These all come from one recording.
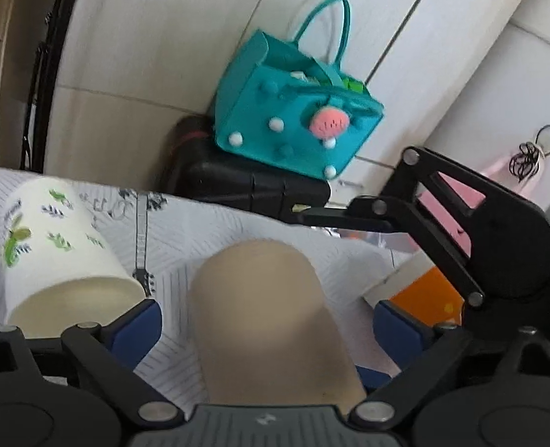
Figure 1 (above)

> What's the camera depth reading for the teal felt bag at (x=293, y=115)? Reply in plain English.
By my estimate, the teal felt bag at (x=293, y=115) is 0.654 m from the camera.
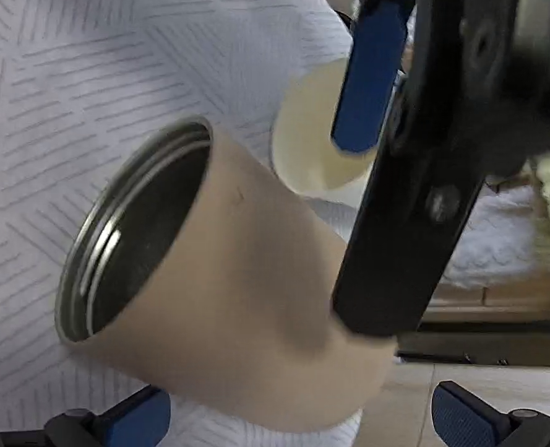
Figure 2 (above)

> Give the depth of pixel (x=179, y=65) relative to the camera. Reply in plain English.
From where the picture was taken, pixel (x=179, y=65) is about 0.194 m away.
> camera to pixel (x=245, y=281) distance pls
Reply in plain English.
The distance between the lens and pixel (x=245, y=281) is 0.112 m.
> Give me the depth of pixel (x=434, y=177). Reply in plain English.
By my estimate, pixel (x=434, y=177) is 0.072 m from the camera.
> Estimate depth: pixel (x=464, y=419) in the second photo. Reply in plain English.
The estimated depth of pixel (x=464, y=419) in the second photo from the camera is 0.105 m.
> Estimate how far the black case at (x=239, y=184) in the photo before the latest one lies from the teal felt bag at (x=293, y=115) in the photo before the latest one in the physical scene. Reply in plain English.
The segment joining the teal felt bag at (x=293, y=115) in the photo before the latest one and the black case at (x=239, y=184) in the photo before the latest one has a length of 0.168 m.
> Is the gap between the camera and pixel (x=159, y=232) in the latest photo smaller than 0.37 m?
Yes
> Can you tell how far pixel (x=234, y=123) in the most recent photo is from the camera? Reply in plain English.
The estimated depth of pixel (x=234, y=123) in the most recent photo from the camera is 0.215 m.
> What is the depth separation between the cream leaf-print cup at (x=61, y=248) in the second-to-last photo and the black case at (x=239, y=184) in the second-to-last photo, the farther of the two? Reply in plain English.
The range offset of the black case at (x=239, y=184) in the second-to-last photo beyond the cream leaf-print cup at (x=61, y=248) in the second-to-last photo is 0.568 m.
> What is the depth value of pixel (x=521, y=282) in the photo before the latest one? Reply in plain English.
The depth of pixel (x=521, y=282) in the photo before the latest one is 0.139 m.
